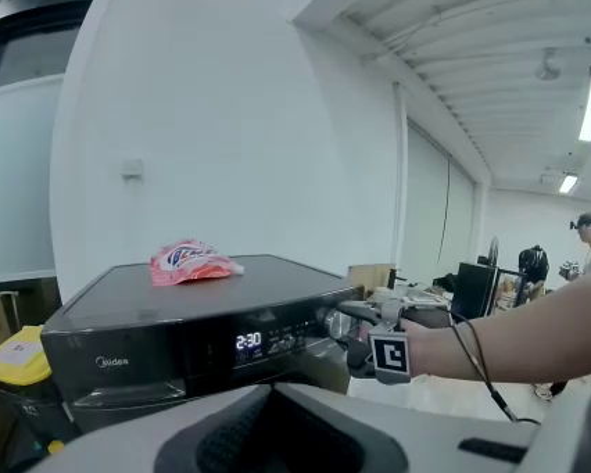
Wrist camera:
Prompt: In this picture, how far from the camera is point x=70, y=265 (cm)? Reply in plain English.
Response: The depth is 59.7 centimeters.

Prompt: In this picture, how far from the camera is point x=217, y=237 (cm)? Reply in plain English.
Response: The depth is 99.0 centimeters.

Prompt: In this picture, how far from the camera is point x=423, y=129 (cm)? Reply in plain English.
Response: The depth is 238.5 centimeters.

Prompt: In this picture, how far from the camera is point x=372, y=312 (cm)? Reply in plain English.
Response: The depth is 31.8 centimeters.

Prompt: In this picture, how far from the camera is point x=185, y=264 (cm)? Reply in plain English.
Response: The depth is 45.0 centimeters.

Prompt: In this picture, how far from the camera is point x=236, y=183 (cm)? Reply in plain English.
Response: The depth is 102.9 centimeters.

